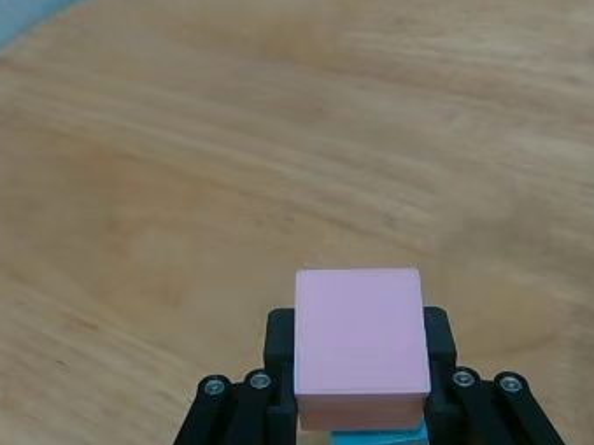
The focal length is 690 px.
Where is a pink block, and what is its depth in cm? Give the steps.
Pixel: (363, 377)
Endpoints: (361, 270), (361, 428)
Apparent span = 428 - 270 = 158 px
True span ≈ 3.4 cm
Distance from the camera = focal length · true span / apparent span = 690 · 3.4 / 158 = 14.8 cm
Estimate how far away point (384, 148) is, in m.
0.311
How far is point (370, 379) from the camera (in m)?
0.142
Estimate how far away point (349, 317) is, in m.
0.151
